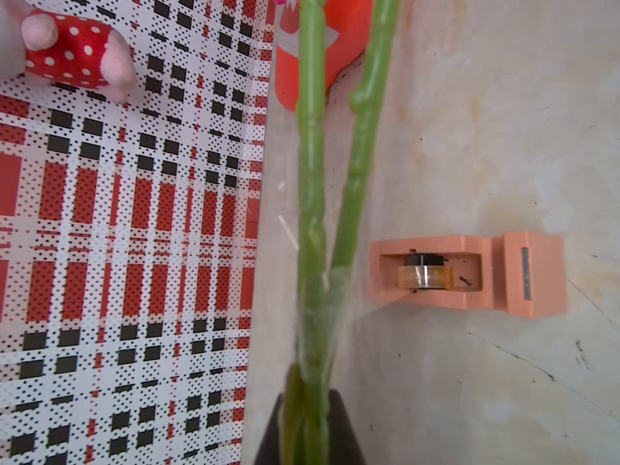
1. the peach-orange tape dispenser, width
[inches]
1.6 in.
